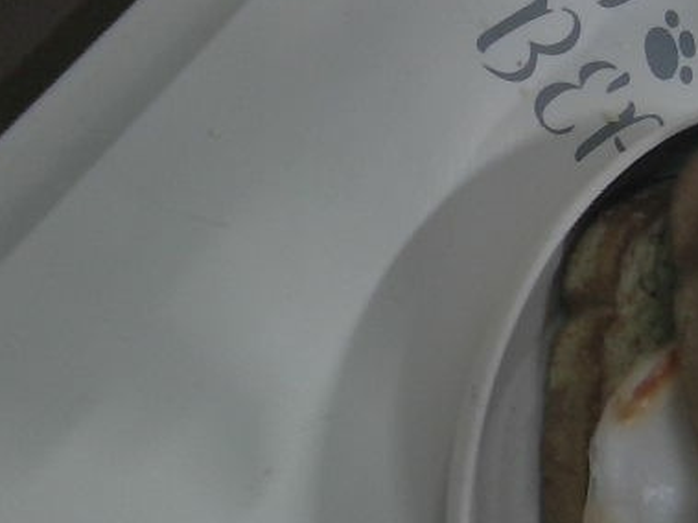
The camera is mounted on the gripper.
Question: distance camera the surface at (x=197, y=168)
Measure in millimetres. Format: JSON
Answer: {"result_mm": 179}

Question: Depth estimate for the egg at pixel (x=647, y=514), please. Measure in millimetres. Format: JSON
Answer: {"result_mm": 185}

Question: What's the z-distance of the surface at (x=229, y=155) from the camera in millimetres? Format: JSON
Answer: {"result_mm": 181}

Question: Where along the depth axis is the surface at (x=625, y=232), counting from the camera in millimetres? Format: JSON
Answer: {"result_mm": 204}

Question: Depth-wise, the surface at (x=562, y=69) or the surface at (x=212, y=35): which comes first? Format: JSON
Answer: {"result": "surface at (x=212, y=35)"}

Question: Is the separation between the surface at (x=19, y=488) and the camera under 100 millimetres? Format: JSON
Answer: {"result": false}

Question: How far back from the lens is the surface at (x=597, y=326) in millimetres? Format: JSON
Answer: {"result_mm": 204}

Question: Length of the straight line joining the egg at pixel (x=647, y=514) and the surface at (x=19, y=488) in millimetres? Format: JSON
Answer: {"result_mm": 128}

